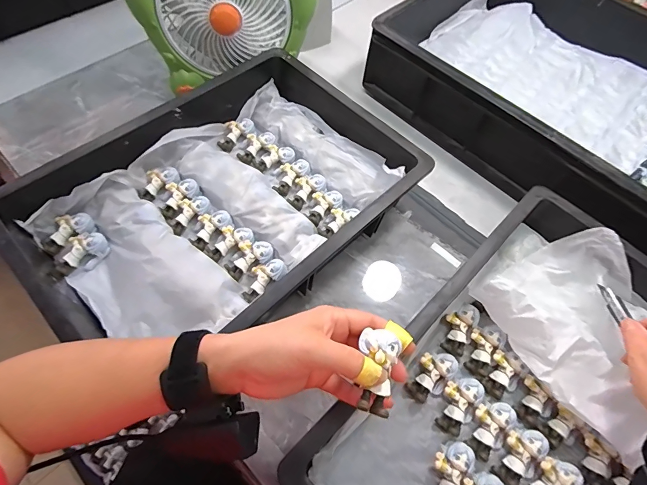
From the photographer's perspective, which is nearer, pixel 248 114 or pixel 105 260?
pixel 105 260

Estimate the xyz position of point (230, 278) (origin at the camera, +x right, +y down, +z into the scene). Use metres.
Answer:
(-0.112, 0.044, 0.444)

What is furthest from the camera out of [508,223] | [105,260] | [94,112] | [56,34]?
[56,34]

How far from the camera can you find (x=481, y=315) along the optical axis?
45.6cm

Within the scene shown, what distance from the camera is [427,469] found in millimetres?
385

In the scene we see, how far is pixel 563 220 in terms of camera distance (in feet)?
1.526

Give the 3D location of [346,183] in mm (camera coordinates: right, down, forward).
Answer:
(32, -83, 526)

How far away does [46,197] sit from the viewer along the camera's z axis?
0.457 m

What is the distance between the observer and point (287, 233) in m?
0.478

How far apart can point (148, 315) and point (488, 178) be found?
20.24 inches

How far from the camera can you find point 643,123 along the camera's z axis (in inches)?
24.45

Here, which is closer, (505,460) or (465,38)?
(505,460)

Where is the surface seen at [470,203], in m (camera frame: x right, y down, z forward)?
(0.220, -0.059, 0.561)

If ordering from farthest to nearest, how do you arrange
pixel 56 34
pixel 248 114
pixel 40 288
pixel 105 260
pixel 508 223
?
pixel 56 34
pixel 248 114
pixel 105 260
pixel 508 223
pixel 40 288

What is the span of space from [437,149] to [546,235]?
20.9cm

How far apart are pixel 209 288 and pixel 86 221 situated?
207mm

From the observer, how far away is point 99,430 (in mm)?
291

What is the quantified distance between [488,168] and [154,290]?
1.641ft

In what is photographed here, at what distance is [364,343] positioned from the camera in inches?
11.27

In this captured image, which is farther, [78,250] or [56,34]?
[56,34]

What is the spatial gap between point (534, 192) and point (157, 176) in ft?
1.632

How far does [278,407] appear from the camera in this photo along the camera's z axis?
41.2 cm

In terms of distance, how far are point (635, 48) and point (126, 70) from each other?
914 mm
